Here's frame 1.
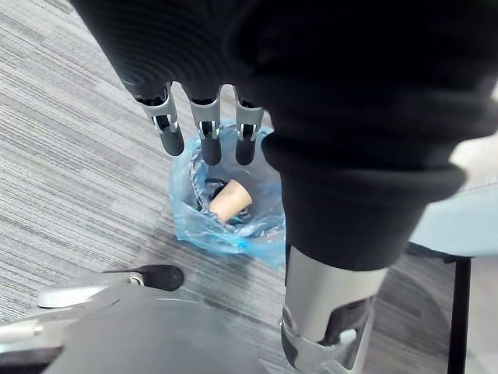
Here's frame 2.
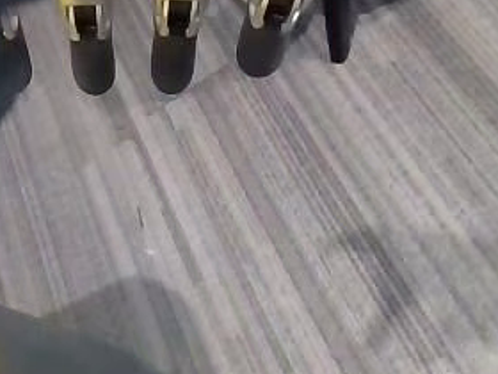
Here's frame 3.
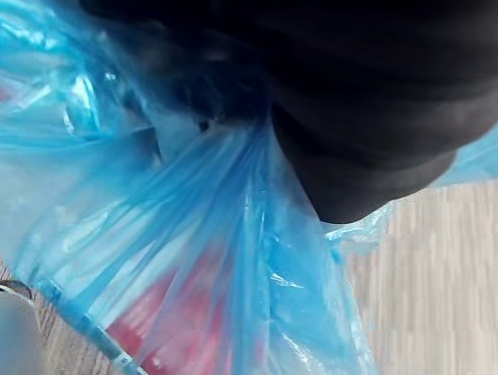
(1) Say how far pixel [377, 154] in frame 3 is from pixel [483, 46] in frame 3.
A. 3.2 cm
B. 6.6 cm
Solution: A
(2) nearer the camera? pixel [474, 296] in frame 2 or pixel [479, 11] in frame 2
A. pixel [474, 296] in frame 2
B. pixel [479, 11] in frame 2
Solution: A
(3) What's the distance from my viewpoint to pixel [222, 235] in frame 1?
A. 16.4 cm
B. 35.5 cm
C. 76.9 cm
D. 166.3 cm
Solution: B
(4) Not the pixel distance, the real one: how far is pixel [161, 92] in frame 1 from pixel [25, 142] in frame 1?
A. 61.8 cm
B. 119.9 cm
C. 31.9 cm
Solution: A
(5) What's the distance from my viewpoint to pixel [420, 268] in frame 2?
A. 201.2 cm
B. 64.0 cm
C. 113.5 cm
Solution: B
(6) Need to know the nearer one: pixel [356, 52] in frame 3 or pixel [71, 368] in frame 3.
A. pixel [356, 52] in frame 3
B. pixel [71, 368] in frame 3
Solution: A
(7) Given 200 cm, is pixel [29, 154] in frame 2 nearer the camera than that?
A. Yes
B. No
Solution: A
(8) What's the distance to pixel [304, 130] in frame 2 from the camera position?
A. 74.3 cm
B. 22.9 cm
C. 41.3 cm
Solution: A
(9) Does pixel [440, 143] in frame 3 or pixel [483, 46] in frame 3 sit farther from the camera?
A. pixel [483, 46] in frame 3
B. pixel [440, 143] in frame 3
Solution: B
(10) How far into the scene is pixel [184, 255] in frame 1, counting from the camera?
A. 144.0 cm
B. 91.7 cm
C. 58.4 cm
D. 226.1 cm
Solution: C
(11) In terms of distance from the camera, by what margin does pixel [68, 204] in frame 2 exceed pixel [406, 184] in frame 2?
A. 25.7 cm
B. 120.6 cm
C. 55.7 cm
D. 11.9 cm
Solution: D
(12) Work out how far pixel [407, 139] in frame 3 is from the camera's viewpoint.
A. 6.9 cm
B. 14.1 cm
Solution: A
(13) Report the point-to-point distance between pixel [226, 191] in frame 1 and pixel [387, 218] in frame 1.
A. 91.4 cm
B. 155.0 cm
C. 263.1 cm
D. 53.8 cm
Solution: D
